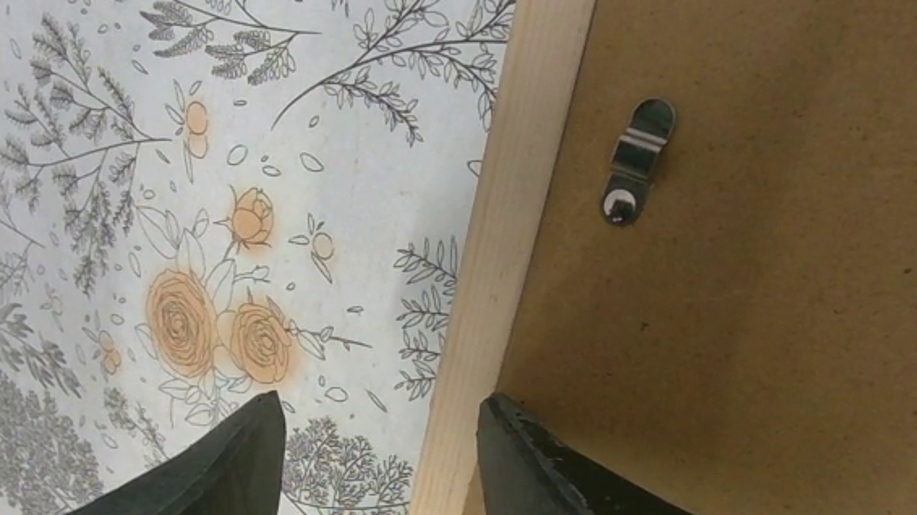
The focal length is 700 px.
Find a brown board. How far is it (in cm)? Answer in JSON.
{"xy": [857, 250], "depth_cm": 10.6}
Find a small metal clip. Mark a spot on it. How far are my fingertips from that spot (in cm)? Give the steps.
Where the fingertips would meet: at (380, 408), depth ~ 14.9 cm
Small metal clip: at (639, 161), depth ~ 12.1 cm
Forward = object depth - fingertip depth = 12.1 - 14.9 = -2.8 cm
Right of the fingertips ~ 4.5 cm
Down from the fingertips ~ -4.6 cm
Total distance = sqrt(forward**2 + right**2 + down**2) = sqrt((-2.8)**2 + 4.5**2 + (-4.6)**2) = 7.0 cm
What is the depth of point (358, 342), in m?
0.199
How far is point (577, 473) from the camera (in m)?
0.097
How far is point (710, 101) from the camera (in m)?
0.115
